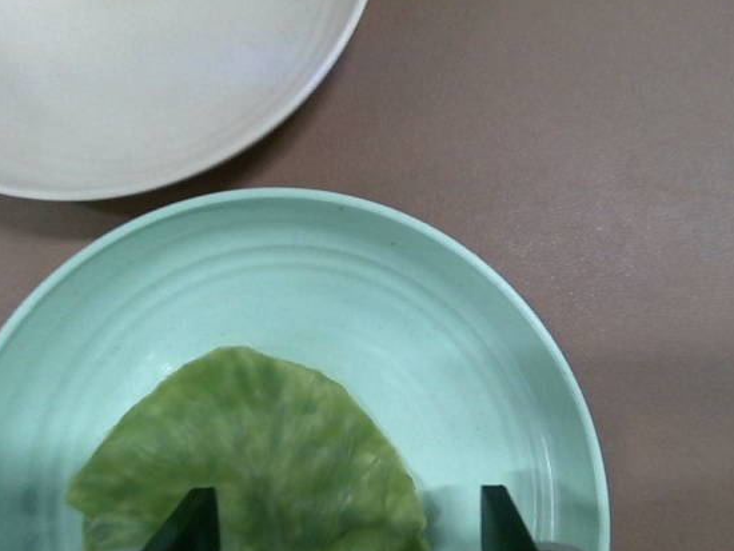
Find the distance between the plate at pixel (336, 284) and the camera. I need it in cm. Answer: 17.0
For the leaf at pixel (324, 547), give the up-or-down offset from the gripper's boresight in the wrist image. I need it in cm. Answer: down: 0.9
Give the lateral move that would center the gripper on the plate at pixel (336, 284). I need it in cm. Answer: left: 0.4
How far left or right of the fingertips is the leaf? I need it in cm. Answer: left: 0.7
